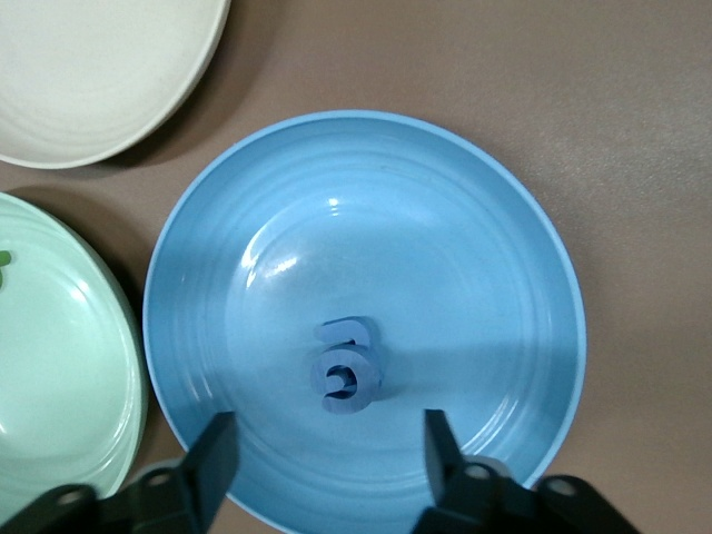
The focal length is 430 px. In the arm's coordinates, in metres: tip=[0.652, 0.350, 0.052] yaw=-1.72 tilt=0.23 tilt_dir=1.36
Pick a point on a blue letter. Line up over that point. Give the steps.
Blue letter: at (346, 377)
Where the gripper would land: (351, 391)
Error right in the picture ≈ -0.003 m
Error up in the picture ≈ 0.006 m
Picture right, in the arm's axes = (cos(yaw), sin(yaw)) = (cos(-1.72), sin(-1.72)) = (-0.149, -0.989)
Picture up, in the arm's axes = (-sin(yaw), cos(yaw)) = (0.989, -0.149)
Move = error right × picture right + error up × picture up = -0.003 × (-0.149, -0.989) + 0.006 × (0.989, -0.149) = (0.006, 0.002) m
New position = tip + move = (0.652, 0.350) + (0.006, 0.002) = (0.658, 0.352) m
Length of the move = √(0.006² + 0.002²) = 0.006 m
Lined up before moving (within 0.02 m)? 0.006 < 0.02, so yes
